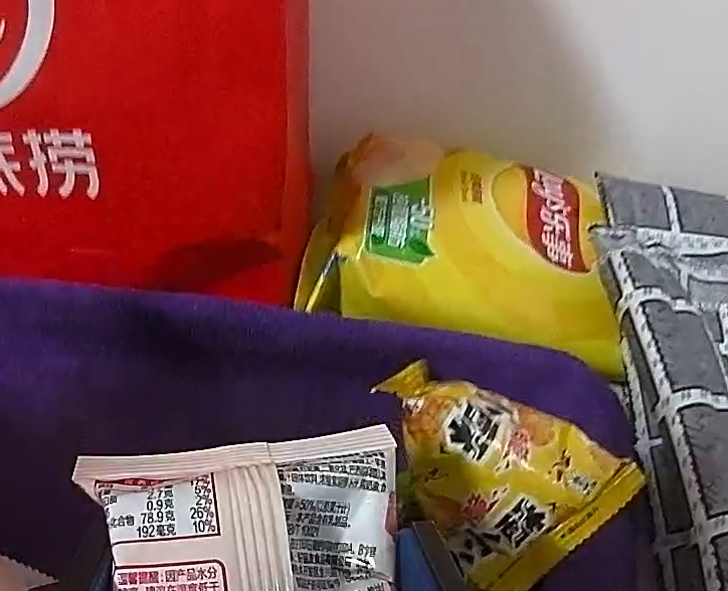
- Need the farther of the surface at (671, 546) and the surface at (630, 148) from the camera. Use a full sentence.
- Out of the surface at (671, 546) and the surface at (630, 148), the one further from the camera is the surface at (630, 148).
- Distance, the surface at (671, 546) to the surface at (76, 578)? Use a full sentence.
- The distance from the surface at (671, 546) to the surface at (76, 578) is 19.9 centimetres.
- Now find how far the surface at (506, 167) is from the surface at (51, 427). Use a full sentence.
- Between the surface at (51, 427) and the surface at (506, 167), the distance is 23.1 centimetres.
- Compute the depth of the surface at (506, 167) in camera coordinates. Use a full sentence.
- The distance from the camera to the surface at (506, 167) comes out to 28.9 centimetres.
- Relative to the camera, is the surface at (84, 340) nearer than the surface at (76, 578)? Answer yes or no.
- No
